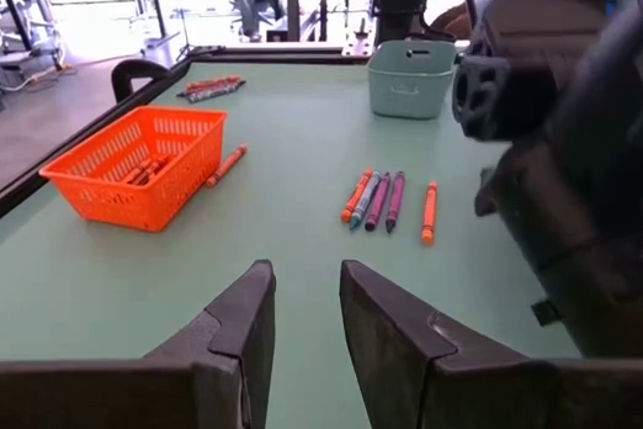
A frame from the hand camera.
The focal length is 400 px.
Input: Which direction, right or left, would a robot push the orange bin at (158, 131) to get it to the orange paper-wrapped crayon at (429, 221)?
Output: right
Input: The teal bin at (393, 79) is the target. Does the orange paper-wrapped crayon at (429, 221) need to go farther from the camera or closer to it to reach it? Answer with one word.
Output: farther
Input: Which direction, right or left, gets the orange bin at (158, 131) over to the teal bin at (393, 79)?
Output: right
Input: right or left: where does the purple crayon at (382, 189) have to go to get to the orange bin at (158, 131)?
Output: left
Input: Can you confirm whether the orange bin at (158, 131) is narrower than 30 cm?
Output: yes
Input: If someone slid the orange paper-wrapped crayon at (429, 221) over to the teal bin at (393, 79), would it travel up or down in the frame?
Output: up
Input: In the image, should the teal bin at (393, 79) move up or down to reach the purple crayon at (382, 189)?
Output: down
